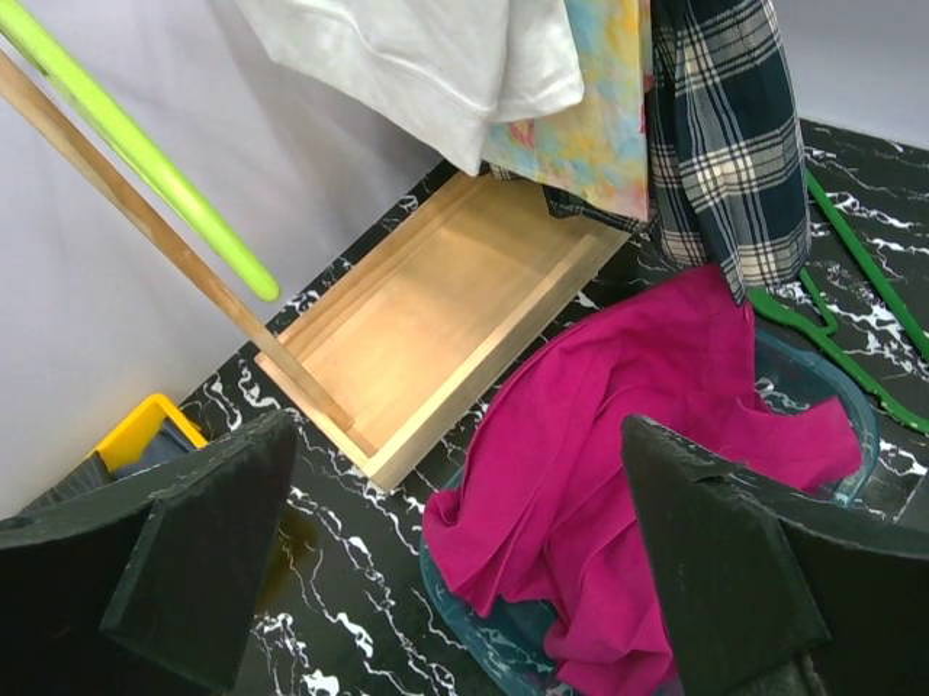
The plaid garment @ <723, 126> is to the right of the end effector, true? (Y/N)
Y
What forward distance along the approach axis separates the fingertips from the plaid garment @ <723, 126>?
Still 0.290 meters.
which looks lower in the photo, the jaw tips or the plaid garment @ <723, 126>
In the photo, the jaw tips appear lower than the plaid garment @ <723, 126>.
